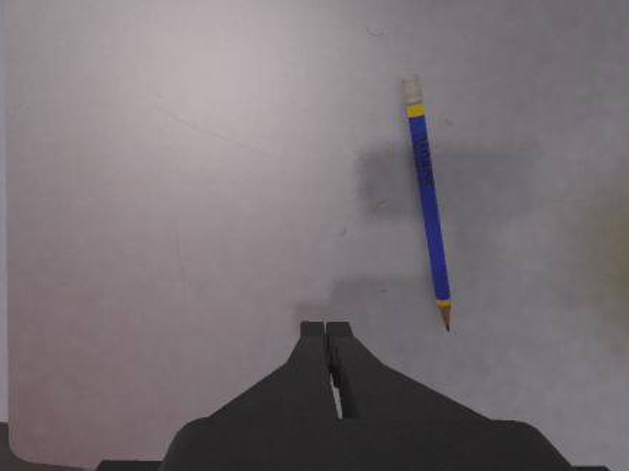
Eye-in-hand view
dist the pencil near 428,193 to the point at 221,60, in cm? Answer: roughly 12.4 centimeters
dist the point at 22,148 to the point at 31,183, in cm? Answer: roughly 1.8 centimeters
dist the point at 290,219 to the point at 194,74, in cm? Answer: roughly 8.8 centimeters
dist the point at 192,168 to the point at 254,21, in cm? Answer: roughly 7.9 centimeters
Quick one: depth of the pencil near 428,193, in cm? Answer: roughly 22.4 centimeters
